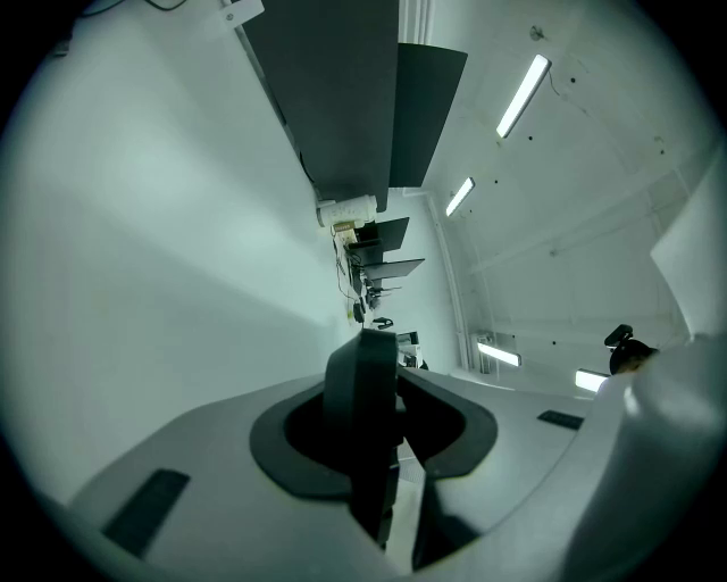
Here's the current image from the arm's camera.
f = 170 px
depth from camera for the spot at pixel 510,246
Looks like 2.67 m.

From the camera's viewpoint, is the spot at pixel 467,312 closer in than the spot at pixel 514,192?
No.

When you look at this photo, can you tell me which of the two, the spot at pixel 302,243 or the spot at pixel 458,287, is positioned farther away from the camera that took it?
The spot at pixel 458,287.

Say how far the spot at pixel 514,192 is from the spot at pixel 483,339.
3.18 m

